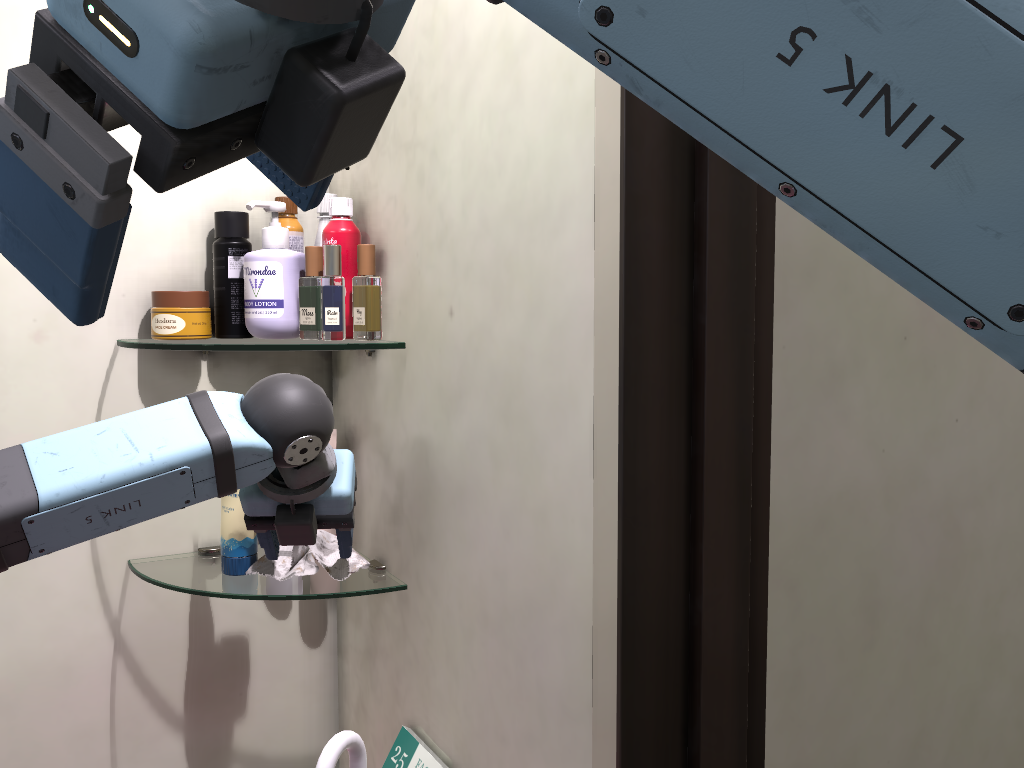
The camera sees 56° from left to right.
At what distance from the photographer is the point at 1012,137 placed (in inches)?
7.00

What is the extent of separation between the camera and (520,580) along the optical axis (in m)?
0.712

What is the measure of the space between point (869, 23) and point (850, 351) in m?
0.944

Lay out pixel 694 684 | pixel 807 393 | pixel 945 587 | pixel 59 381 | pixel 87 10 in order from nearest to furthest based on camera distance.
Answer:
pixel 87 10, pixel 694 684, pixel 59 381, pixel 807 393, pixel 945 587

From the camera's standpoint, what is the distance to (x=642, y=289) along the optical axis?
582 millimetres

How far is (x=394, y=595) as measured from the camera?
0.949 m

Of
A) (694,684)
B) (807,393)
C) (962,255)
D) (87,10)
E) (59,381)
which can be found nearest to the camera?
(962,255)

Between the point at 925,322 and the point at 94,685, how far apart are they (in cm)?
100.8

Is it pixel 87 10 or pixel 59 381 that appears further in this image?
pixel 59 381

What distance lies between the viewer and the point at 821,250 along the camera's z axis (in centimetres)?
103.6

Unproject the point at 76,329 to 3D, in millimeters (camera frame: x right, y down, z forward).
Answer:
(-441, -55, 969)

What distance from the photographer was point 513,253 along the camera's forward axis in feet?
2.300

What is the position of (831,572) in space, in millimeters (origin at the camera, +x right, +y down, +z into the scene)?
(360, 213, 1079)

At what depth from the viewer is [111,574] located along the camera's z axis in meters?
1.001

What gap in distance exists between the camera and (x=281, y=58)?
0.256 metres

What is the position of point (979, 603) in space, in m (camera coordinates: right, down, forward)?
(0.590, 0.277, 1.207)

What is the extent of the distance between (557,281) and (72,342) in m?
0.574

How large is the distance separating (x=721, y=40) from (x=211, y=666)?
101.8 centimetres

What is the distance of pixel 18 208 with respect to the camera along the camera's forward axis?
275 mm

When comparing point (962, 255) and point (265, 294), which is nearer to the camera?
point (962, 255)

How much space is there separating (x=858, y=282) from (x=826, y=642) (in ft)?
1.337

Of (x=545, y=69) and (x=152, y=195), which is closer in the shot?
(x=545, y=69)

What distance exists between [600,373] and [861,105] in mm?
422
